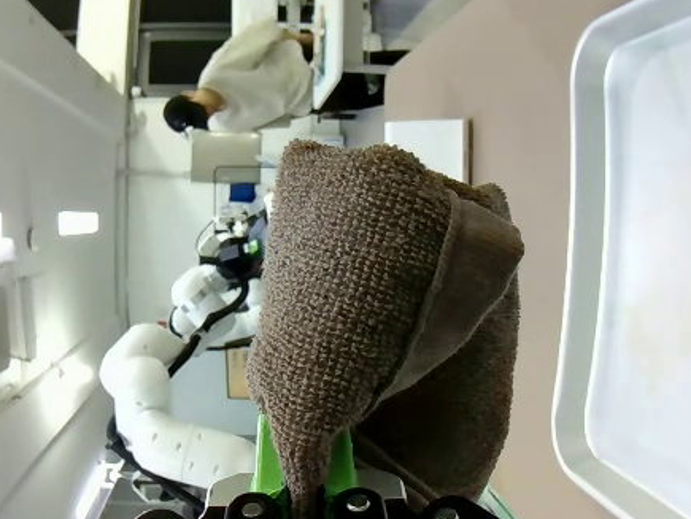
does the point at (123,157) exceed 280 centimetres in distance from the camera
yes
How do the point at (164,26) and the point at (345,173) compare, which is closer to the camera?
point at (345,173)
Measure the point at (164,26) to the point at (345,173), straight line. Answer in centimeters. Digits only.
565
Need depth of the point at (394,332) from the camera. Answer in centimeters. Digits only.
12
